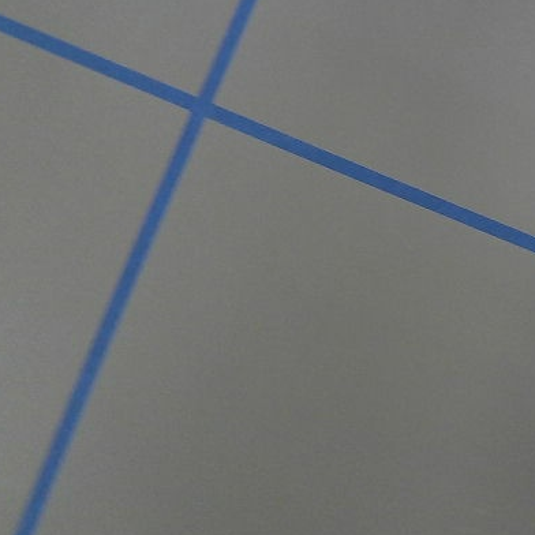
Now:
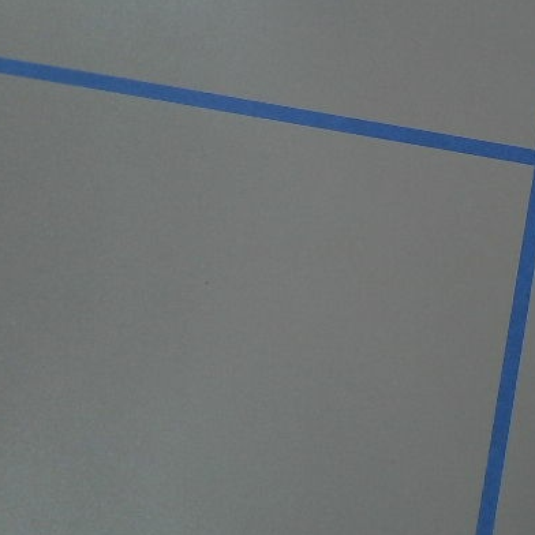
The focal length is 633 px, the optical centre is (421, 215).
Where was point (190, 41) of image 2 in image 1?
out of view
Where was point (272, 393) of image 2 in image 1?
out of view
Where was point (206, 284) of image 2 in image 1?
out of view
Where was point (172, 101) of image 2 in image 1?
out of view
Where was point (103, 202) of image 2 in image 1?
out of view
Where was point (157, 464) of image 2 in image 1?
out of view
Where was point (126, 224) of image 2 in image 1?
out of view
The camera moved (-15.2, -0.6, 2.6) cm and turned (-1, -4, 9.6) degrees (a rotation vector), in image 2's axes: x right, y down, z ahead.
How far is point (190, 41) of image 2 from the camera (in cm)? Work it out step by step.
Match in image 1: out of view, so can't triangulate
Depth by eye ≈ 38.4 cm
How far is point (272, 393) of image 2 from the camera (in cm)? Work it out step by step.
Match in image 1: out of view, so can't triangulate
Depth by eye ≈ 37.4 cm
